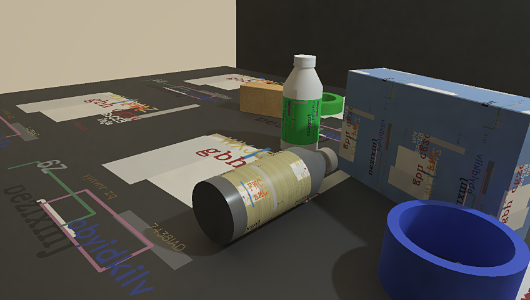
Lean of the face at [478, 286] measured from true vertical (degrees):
0
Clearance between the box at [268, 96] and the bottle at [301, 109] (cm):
11.4
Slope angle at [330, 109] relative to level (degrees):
90
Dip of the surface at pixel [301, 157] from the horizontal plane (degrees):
25
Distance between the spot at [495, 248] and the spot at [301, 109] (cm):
28.2
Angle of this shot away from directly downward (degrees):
68
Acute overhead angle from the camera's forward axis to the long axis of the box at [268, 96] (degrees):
63
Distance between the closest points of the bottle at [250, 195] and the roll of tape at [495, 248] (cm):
8.9
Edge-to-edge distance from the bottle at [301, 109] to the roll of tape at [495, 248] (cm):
22.0
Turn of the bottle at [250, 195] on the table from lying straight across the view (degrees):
46
